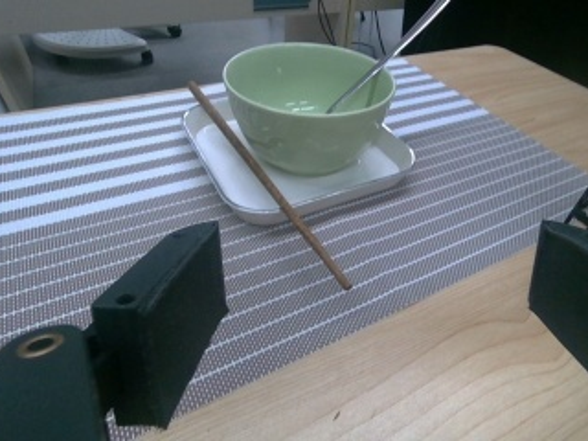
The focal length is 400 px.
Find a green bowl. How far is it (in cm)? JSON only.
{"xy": [287, 78], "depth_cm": 32.7}
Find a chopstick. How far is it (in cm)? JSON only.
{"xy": [254, 166], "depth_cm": 26.9}
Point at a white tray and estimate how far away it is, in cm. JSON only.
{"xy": [313, 193], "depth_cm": 28.9}
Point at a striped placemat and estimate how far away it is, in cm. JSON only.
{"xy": [78, 179], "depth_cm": 28.0}
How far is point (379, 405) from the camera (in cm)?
18.6
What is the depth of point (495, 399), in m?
0.192
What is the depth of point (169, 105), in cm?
36.5
